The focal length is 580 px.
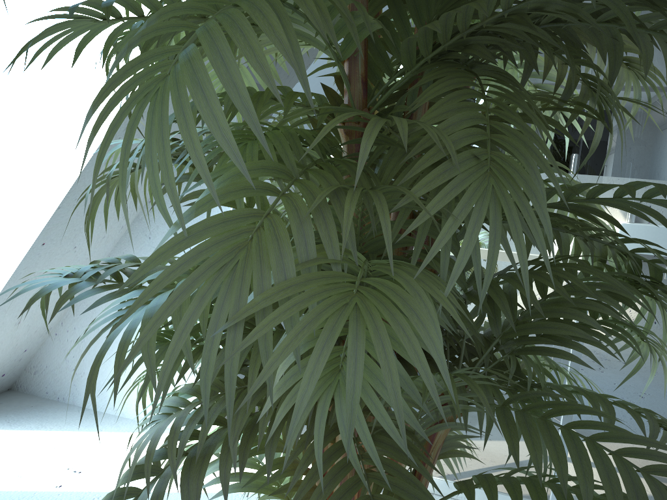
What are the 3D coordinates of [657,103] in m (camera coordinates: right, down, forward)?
(1.26, -0.57, 2.24)

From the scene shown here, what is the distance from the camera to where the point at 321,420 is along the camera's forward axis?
0.48m

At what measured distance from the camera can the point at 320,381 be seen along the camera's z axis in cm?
49

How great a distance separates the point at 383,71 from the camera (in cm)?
66

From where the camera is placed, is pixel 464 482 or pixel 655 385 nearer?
pixel 464 482

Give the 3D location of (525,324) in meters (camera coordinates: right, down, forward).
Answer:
(0.22, 0.09, 0.67)

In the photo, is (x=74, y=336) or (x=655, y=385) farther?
(x=74, y=336)

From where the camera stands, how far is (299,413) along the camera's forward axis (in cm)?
32

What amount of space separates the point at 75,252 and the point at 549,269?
6.56ft

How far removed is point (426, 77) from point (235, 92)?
0.24 meters

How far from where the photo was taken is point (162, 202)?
40cm

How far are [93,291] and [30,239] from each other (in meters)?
1.37

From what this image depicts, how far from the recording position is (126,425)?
2274 millimetres

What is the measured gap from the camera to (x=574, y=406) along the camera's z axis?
22.9 inches

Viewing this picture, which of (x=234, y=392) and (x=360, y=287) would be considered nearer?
(x=234, y=392)

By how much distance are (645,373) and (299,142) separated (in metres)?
2.23

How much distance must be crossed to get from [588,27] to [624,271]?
34 cm

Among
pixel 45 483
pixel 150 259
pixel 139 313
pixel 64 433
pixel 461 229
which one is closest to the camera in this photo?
pixel 150 259

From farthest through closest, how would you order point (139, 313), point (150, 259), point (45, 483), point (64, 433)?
point (64, 433) > point (45, 483) > point (139, 313) > point (150, 259)

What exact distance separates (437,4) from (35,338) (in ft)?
7.46

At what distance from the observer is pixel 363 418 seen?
46cm

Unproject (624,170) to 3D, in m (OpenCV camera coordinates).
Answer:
(1.20, -0.33, 2.39)

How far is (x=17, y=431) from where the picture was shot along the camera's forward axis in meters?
2.15
